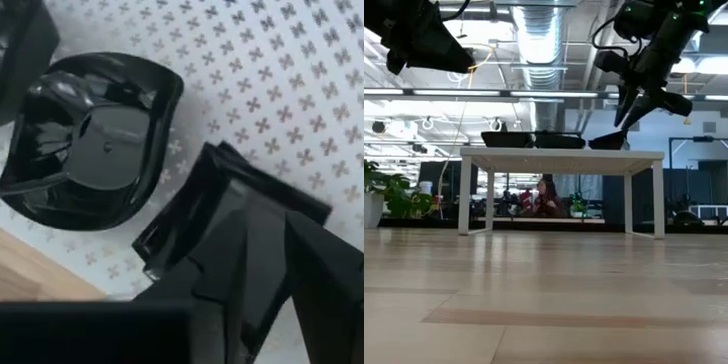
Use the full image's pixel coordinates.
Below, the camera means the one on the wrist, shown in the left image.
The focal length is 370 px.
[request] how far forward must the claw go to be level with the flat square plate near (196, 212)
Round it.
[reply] about 4 cm
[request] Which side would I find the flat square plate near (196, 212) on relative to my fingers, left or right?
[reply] left
